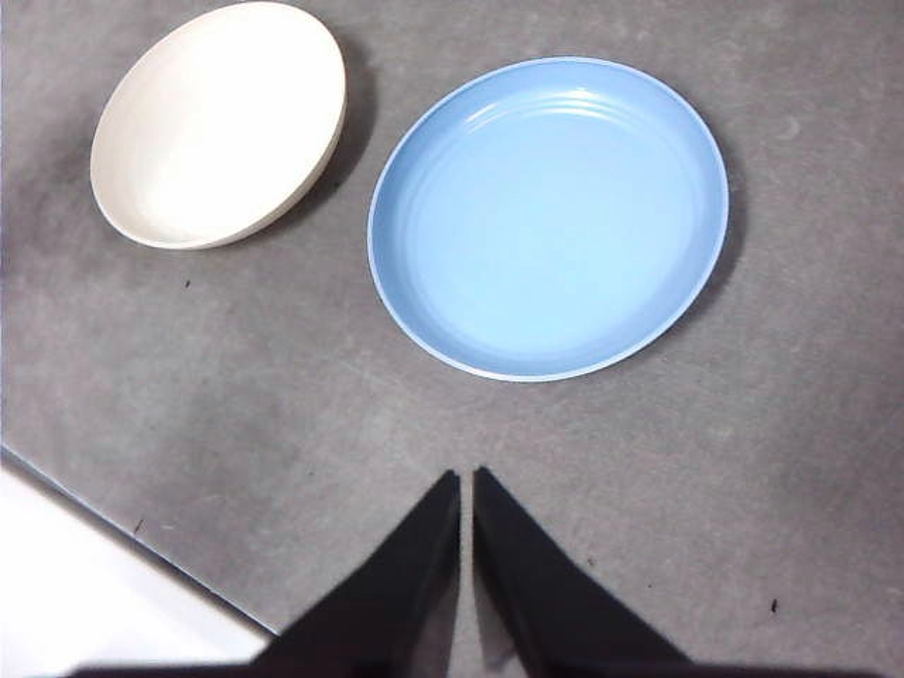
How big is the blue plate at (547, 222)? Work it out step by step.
Actual size ≈ 19.8 cm
Opposite edges: (369, 219), (726, 219)
Apparent size = 726 - 369 = 357 px
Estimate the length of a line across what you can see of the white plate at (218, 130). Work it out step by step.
Actual size ≈ 19.7 cm
Opposite edges: (118, 229), (322, 26)
Apparent size = √((322 - 118)² + (229 - 26)²) = 288 px
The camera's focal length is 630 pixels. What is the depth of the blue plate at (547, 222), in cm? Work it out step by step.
Depth = focal length × actual size / apparent size = 630 × 19.8 / 357 = 34.9 cm
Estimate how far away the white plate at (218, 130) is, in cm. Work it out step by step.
Depth = focal length × actual size / apparent size = 630 × 19.7 / 288 = 43.1 cm
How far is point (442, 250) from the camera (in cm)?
38.3
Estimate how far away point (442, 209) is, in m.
0.39
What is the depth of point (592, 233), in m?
0.36
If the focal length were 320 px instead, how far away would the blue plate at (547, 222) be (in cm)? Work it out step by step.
Depth = focal length × actual size / apparent size = 320 × 19.8 / 357 = 17.7 cm
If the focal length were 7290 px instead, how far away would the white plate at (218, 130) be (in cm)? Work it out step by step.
Depth = focal length × actual size / apparent size = 7290 × 19.7 / 288 = 498.7 cm
